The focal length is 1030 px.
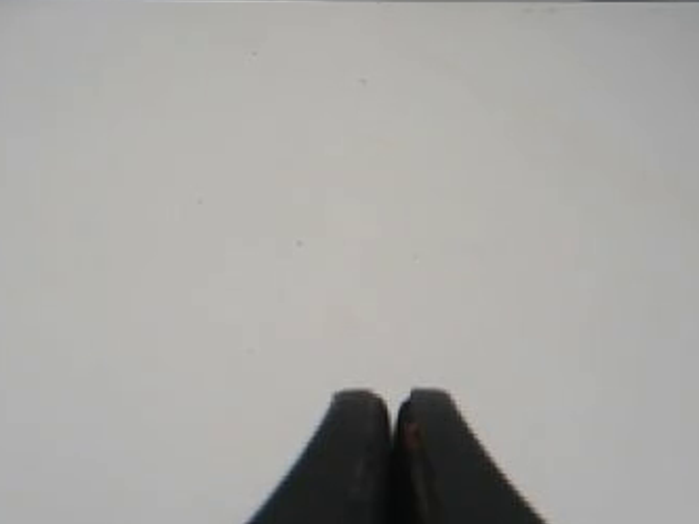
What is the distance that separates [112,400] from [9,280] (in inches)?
3.58

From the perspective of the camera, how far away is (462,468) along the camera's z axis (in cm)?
9.7

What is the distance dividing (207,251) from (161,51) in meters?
0.22

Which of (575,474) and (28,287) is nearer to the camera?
(575,474)

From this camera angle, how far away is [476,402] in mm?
374

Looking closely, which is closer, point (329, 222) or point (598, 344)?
point (598, 344)

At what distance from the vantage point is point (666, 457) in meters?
0.35

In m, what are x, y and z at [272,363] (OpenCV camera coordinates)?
(-0.029, 0.038, 0.392)

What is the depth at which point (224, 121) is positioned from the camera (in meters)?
0.55

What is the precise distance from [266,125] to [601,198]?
17.8 centimetres

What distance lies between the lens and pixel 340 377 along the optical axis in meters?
0.38

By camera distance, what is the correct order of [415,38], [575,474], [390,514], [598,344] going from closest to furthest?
[390,514], [575,474], [598,344], [415,38]

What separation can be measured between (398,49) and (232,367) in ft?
0.99

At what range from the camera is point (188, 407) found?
372mm

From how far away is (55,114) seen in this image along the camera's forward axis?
21.90 inches

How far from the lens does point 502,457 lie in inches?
13.88

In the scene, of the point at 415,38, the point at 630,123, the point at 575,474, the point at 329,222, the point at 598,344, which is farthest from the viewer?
the point at 415,38

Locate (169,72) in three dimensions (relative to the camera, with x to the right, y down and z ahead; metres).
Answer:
(-0.104, -0.109, 0.598)

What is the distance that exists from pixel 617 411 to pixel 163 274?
0.632ft

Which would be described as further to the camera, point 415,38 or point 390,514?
point 415,38

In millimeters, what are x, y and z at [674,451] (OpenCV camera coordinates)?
(111, 65, 355)

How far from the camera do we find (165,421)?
36.6 centimetres

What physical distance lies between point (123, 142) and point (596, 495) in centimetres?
30.6
